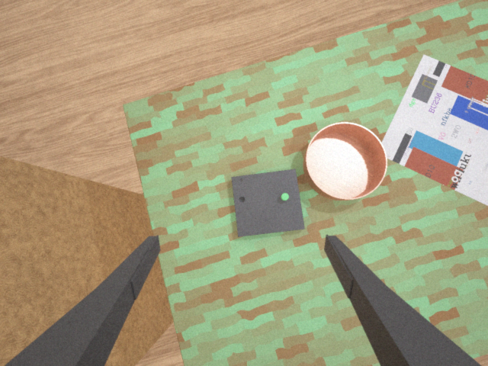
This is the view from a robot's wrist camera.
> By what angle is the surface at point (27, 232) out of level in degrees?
90
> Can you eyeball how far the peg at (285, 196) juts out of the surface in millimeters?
12
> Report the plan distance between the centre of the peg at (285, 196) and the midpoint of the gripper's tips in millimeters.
76
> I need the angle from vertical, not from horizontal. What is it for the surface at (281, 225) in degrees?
90
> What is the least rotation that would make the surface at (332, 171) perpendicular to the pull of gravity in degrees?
0
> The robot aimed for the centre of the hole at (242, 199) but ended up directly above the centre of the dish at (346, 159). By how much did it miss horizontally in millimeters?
176
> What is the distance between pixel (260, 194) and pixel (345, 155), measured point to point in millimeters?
164
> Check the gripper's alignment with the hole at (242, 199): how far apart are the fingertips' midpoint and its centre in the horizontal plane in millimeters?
55
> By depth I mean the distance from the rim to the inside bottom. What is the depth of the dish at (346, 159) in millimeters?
38
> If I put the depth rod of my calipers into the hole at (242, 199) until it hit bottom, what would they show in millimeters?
7
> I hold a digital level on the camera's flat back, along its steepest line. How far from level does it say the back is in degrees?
10
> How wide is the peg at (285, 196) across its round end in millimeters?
11
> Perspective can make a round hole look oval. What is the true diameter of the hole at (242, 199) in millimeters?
10
